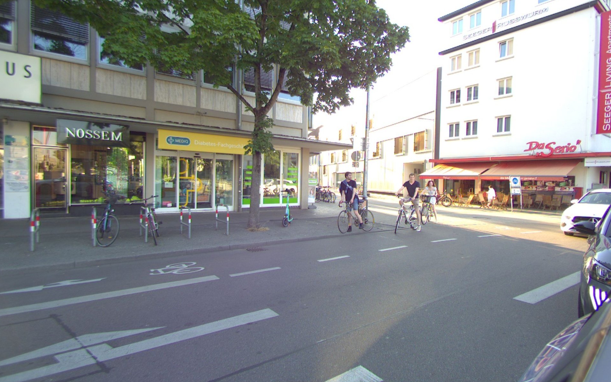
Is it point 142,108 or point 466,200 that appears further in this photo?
point 466,200

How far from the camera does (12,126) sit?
31.4ft

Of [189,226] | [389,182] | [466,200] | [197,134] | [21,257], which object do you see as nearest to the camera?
[21,257]

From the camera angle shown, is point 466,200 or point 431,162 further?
point 431,162

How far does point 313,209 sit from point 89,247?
10.2 meters

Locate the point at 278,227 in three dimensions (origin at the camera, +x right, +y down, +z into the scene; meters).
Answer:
(-0.88, 1.13, 10.24)

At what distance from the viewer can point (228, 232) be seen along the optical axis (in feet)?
29.0

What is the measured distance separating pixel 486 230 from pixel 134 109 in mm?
12895

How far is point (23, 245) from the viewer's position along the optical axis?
6.75 m

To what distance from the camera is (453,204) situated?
23563 millimetres

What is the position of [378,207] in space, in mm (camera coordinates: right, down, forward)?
(4517, 981, 19841)

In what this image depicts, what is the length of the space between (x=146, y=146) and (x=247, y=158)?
1031cm

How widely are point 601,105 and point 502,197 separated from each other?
7822 mm

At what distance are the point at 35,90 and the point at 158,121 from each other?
312 centimetres

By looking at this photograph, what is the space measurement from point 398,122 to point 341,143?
22722 millimetres

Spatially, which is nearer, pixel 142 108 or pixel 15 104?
pixel 15 104

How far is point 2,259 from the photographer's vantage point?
224 inches

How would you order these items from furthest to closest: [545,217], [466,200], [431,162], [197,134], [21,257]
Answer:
[431,162]
[466,200]
[545,217]
[197,134]
[21,257]

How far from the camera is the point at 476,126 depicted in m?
26.7

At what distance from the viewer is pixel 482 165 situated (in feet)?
80.6

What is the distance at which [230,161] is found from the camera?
1419 centimetres

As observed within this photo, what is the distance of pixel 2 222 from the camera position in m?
9.04

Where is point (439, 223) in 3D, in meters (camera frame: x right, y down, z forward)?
(5.05, 1.18, 12.09)
